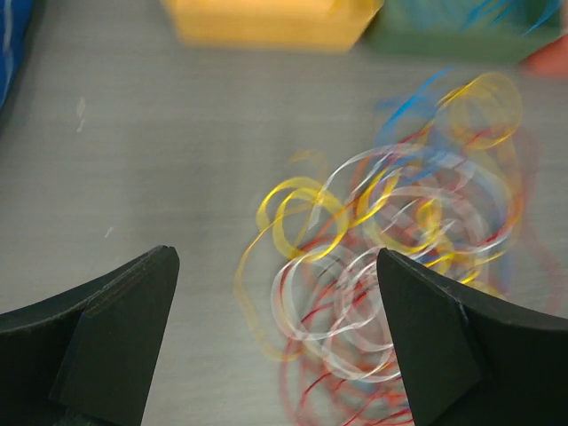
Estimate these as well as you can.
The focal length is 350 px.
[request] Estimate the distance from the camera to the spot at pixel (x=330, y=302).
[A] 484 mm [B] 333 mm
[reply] [B]
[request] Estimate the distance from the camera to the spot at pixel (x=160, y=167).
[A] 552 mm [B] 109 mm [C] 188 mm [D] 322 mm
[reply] [D]
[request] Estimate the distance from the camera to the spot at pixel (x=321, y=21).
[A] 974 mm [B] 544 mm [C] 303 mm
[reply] [C]
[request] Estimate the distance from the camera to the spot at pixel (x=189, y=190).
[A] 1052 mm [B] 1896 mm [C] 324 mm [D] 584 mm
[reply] [C]
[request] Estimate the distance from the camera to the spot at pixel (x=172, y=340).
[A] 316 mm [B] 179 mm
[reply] [A]
